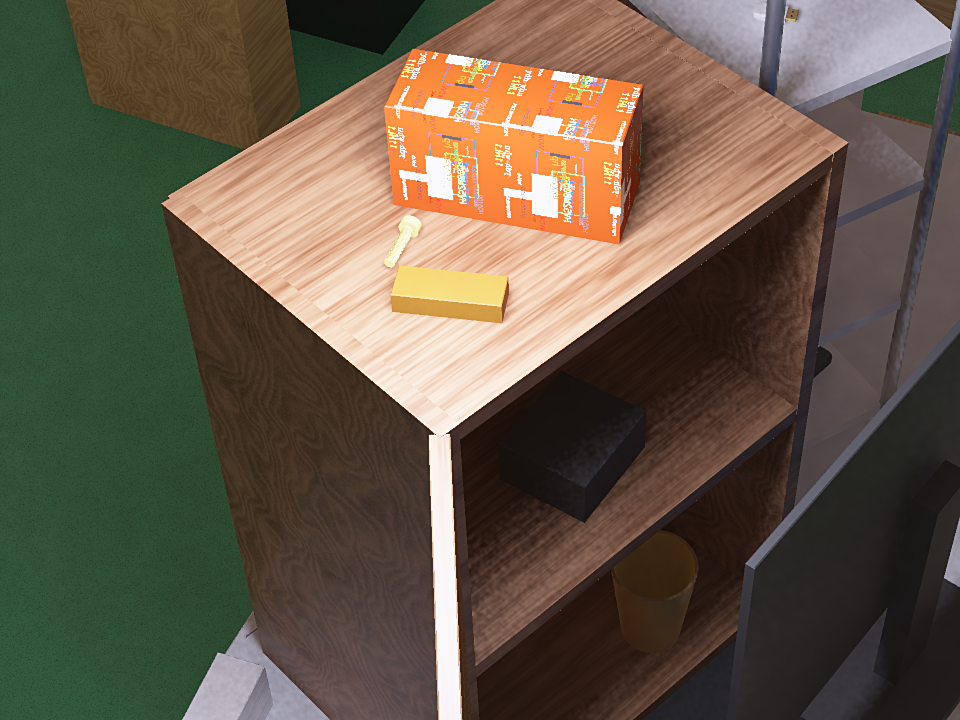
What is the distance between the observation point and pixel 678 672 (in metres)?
1.773

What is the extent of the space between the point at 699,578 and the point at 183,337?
1.610 m

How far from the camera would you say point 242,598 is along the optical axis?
113.46 inches

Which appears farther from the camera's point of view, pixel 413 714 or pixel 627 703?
pixel 627 703

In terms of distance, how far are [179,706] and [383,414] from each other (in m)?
1.612

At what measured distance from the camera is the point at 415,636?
1.459 metres

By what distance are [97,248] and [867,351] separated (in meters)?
1.772

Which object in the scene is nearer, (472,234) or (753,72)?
(472,234)

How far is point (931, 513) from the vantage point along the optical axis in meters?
1.566

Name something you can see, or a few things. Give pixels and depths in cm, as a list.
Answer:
- cup (655, 579): 179.8 cm
- block (450, 294): 127.5 cm

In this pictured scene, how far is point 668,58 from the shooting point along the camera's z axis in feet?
4.797

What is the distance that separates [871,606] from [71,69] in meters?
2.542

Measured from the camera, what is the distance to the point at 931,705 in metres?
1.747

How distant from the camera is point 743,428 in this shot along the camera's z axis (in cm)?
159.0

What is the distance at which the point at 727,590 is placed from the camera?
1.834 metres

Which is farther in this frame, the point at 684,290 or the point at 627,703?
the point at 627,703

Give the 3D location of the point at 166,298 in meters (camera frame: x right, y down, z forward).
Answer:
(-0.559, -0.110, 3.317)

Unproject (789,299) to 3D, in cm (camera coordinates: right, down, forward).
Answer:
(25.4, -5.0, 152.5)
